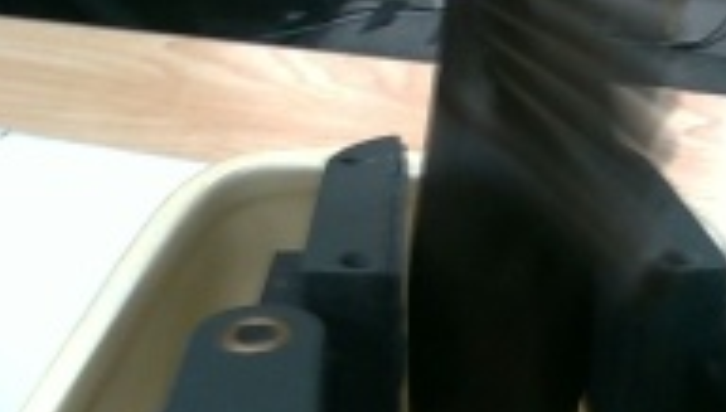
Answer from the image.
> In this image, is the spot at (54, 149) over 60 cm away from the camera? (yes/no)
No.
> Can you tell me whether the spot at (20, 224) or the spot at (232, 232) is closer to the camera? Use a full sentence.
Comparing the spot at (20, 224) and the spot at (232, 232), the smaller distance from the camera belongs to the spot at (232, 232).
> Judging from the image, how far is the spot at (20, 224) from the spot at (130, 145)? No need to be exact. Use a full sentence.
The vector from the spot at (20, 224) to the spot at (130, 145) has a length of 7 cm.
> Roughly how far is the spot at (259, 9) from the spot at (232, 232) in the actual scene? No need to be exact. Use a full sentence.
The actual distance between the spot at (259, 9) and the spot at (232, 232) is close to 139 cm.
> Estimate the distance between the camera and the spot at (259, 9). No need to be exact. Tell me briefly.
The spot at (259, 9) is at a depth of 147 cm.
> what is distance of the spot at (130, 145) to the camera
No need to be exact. Use a full sentence.
Looking through the camera, the spot at (130, 145) is about 35 cm away.
> What's the distance from my viewpoint to the spot at (466, 319)? No need to be exact. Use a full sentence.
Measured from the camera, the spot at (466, 319) is 9 cm away.
